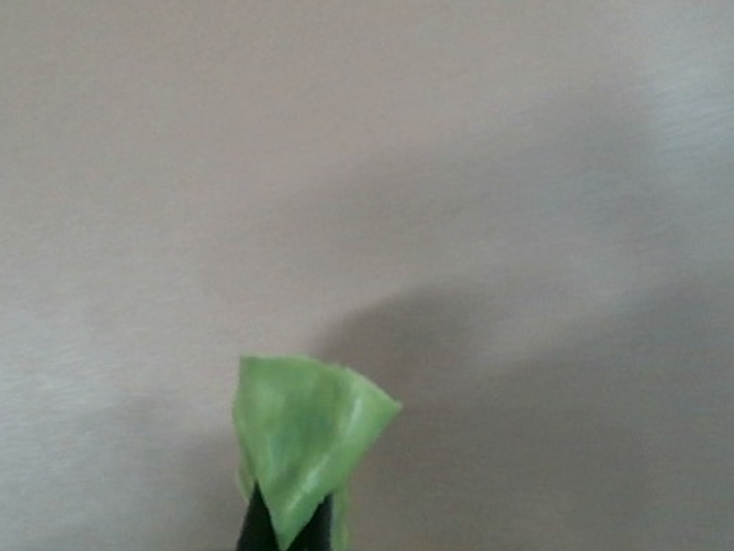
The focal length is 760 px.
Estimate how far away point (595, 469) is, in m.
0.21
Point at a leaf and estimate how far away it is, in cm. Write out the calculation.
Location: (313, 428)
Opposite edges: (267, 507), (330, 363)
Span in pixels = sqrt((330 - 267)^2 + (507 - 363)^2) = 157 px
True span ≈ 3.0 cm
Depth = focal length * true span / span in pixels = 760 * 3.0 / 157 = 14.5 cm
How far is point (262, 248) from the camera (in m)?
0.21
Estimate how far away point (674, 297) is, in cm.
21.4
